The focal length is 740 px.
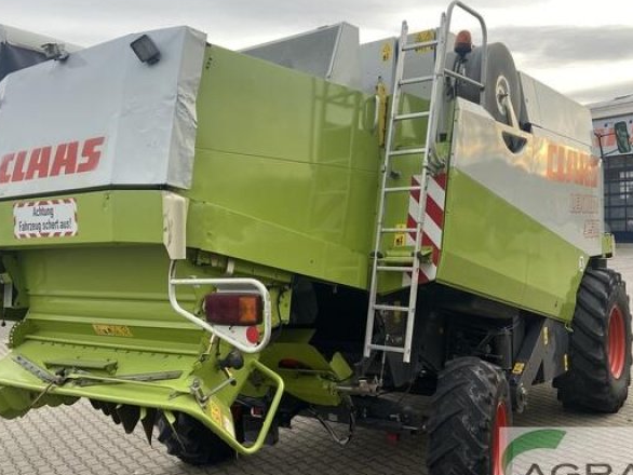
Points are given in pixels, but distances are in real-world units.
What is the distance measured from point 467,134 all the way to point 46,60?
7.75 feet

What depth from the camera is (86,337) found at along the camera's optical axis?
13.3 ft

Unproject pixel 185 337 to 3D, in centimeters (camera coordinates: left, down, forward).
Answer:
(65, 49, 364)

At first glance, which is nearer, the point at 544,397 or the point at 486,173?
the point at 486,173

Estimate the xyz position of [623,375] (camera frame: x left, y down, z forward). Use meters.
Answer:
(-2.65, 1.19, 6.38)

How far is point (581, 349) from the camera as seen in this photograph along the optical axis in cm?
593

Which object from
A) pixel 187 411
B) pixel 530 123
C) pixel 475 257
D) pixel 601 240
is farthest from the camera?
pixel 601 240

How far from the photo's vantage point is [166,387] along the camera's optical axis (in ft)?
11.0

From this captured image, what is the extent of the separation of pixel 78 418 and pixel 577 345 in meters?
4.46

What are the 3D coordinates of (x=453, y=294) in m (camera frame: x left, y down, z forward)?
(-0.81, 0.34, 4.41)

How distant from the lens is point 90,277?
12.8ft

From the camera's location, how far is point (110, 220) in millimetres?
3369

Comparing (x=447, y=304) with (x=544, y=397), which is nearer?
(x=447, y=304)

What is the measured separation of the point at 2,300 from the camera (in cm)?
432

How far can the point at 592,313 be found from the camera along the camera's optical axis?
19.4 ft

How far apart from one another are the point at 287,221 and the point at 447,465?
58.8 inches

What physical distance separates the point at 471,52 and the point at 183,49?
1.93 metres

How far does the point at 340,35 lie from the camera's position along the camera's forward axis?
430 centimetres

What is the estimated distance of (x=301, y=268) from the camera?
3.70 m

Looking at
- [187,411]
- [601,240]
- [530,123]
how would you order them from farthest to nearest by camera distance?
[601,240] → [530,123] → [187,411]

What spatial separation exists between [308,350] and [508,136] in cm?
182

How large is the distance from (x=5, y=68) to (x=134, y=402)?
7.52 ft

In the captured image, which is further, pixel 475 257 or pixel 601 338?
pixel 601 338
